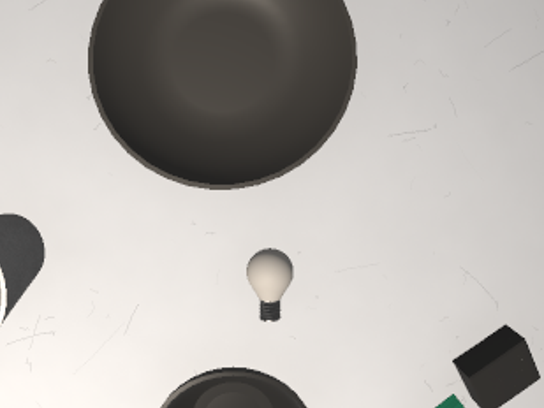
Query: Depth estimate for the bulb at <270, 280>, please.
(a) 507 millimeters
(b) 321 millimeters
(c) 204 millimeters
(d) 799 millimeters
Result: b
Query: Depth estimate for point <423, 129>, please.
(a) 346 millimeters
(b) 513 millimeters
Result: a
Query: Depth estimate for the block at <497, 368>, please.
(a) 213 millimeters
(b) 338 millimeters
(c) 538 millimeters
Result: b
